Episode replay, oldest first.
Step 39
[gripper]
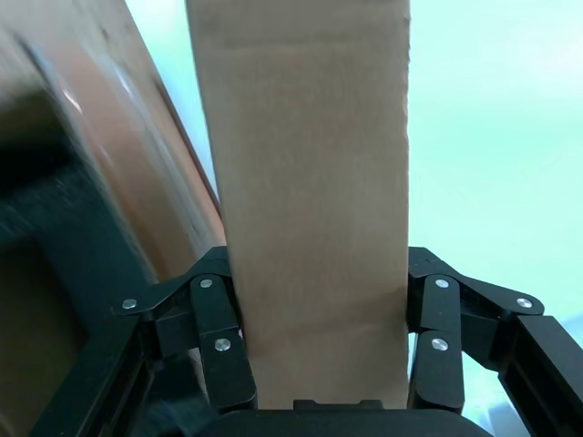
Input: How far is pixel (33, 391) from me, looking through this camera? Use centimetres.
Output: 43.9 cm
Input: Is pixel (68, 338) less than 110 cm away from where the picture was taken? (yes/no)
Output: yes
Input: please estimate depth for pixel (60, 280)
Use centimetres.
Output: 50.5 cm
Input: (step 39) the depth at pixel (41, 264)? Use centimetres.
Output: 49.2 cm
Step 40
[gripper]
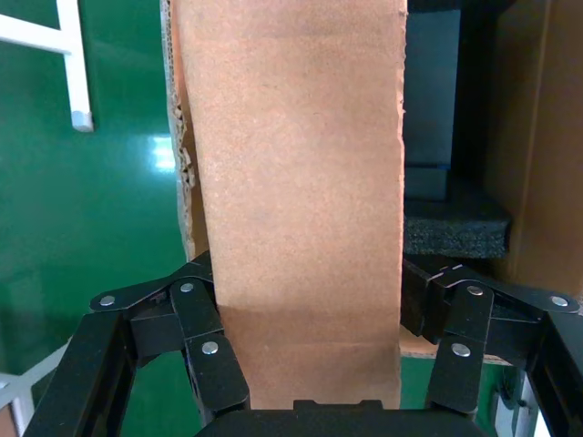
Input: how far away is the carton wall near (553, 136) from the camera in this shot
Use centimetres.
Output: 33.4 cm
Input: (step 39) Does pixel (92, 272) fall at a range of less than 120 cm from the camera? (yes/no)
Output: yes
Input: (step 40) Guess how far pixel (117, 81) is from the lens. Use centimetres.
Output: 121.5 cm
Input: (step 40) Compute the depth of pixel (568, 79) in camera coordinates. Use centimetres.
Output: 31.1 cm
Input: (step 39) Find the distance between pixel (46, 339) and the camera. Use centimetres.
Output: 47.3 cm
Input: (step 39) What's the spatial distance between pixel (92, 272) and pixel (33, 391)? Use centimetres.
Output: 14.6 cm
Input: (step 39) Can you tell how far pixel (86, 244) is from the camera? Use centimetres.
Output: 48.9 cm
